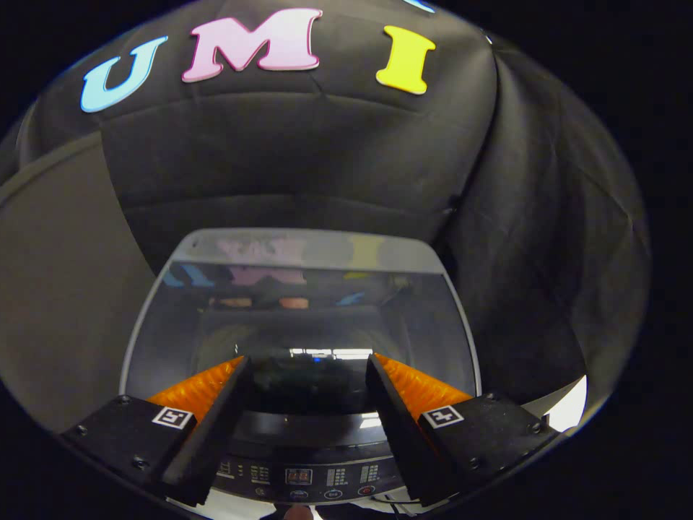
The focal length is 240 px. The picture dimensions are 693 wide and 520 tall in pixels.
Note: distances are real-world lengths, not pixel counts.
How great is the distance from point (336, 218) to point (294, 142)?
0.963ft

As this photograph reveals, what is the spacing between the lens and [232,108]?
41.5 centimetres

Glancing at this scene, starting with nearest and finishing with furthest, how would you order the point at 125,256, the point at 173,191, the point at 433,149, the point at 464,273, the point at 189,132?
the point at 125,256 < the point at 189,132 < the point at 173,191 < the point at 433,149 < the point at 464,273

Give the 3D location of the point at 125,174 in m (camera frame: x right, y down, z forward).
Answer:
(-0.624, -0.308, 0.414)

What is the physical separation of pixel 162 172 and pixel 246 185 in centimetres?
26.0

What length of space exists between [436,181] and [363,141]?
0.286 m

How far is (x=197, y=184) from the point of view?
529mm

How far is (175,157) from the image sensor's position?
1.488 feet

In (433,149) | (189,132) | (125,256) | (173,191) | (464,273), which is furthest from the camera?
(464,273)

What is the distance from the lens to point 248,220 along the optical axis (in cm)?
65.4

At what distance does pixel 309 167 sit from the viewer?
586 millimetres

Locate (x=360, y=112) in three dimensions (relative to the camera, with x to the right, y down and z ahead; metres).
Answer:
(0.055, -0.438, 0.499)

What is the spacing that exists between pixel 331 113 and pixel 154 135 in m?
0.480

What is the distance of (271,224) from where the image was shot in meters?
0.684

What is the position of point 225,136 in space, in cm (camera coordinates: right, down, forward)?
(-28.8, -36.6, 46.4)

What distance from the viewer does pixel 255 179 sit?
0.572m

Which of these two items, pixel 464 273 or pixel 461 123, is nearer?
pixel 461 123

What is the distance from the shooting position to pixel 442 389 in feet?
0.320

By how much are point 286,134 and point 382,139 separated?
0.839 ft

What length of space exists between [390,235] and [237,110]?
655 mm

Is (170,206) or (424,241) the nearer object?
(170,206)

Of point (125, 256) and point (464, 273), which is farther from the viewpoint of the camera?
point (464, 273)

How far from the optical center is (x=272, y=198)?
624mm
